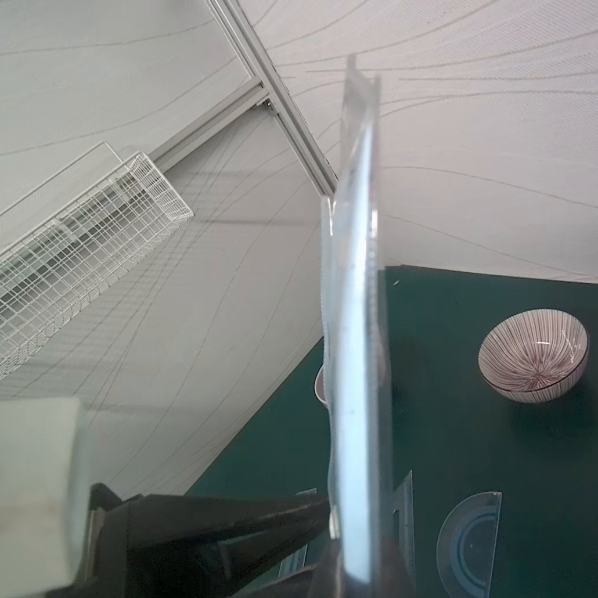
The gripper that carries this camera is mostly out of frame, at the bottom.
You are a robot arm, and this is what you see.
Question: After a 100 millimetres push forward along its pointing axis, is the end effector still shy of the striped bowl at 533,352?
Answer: yep

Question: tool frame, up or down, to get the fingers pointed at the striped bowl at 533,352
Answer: down

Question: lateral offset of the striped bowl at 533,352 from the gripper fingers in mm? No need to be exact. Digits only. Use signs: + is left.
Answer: -206

